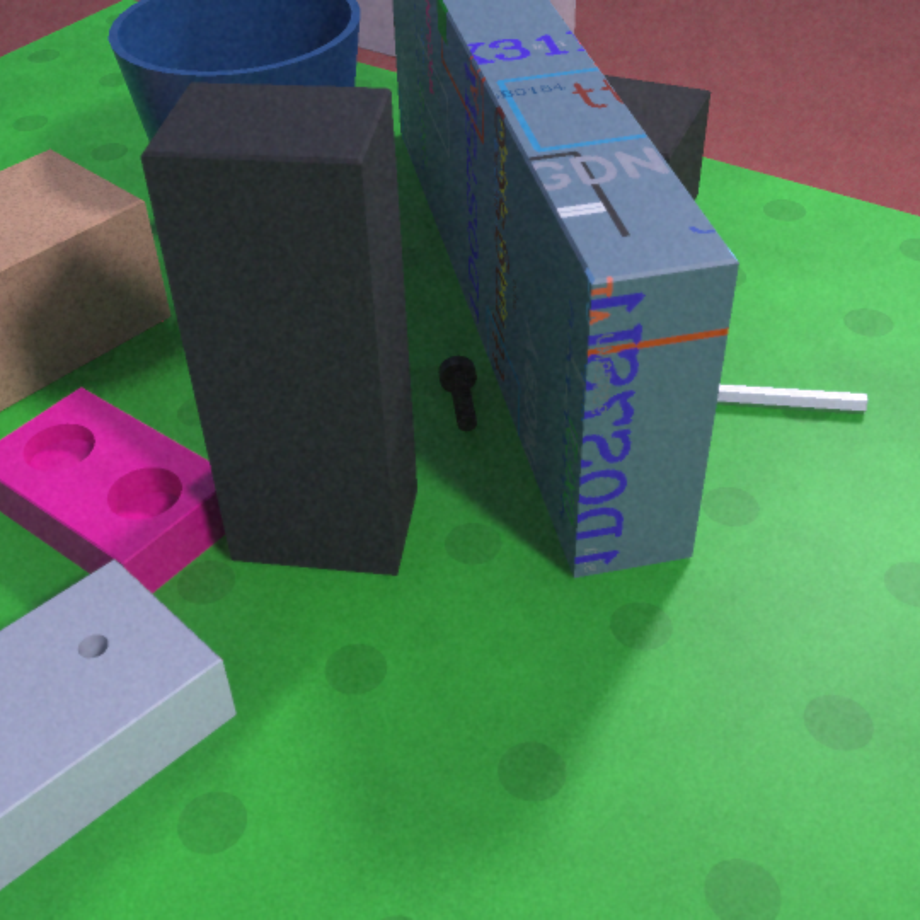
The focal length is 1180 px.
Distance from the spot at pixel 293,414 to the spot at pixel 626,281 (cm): 8
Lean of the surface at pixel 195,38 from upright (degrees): 9
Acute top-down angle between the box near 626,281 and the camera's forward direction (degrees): 11
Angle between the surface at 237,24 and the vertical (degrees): 9
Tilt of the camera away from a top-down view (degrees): 48
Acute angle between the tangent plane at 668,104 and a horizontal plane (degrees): 0
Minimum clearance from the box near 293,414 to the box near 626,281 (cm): 3
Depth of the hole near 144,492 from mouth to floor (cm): 1
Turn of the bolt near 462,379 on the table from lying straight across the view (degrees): 83
